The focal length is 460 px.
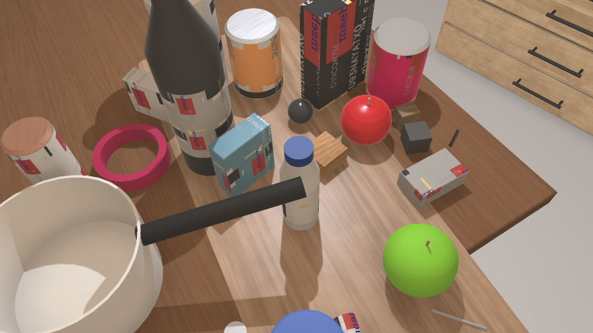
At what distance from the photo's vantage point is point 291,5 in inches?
32.07

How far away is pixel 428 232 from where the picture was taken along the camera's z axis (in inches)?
18.48

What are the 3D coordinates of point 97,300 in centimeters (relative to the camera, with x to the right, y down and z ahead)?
(-21.9, 14.8, 50.4)

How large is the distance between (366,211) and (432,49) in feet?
4.448

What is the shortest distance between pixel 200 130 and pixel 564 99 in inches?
53.68

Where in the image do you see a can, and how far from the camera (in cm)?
[255, 52], 60.6 cm

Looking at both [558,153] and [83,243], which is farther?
[558,153]

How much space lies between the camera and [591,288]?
1189 mm

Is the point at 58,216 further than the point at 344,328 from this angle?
Yes

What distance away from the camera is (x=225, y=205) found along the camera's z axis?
446 millimetres

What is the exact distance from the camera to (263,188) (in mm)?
449

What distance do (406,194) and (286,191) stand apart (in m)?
0.200

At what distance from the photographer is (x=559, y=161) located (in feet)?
4.686

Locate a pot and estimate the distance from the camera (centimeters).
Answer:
(89, 252), 53.8 centimeters

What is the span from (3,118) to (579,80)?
1.493 m

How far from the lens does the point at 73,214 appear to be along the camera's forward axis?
0.541 meters

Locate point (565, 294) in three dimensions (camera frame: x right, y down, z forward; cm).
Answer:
(69.6, 33.3, 118.1)

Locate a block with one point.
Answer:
(406, 114)

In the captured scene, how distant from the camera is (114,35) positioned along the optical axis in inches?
30.63

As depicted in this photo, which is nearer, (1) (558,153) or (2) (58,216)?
(2) (58,216)
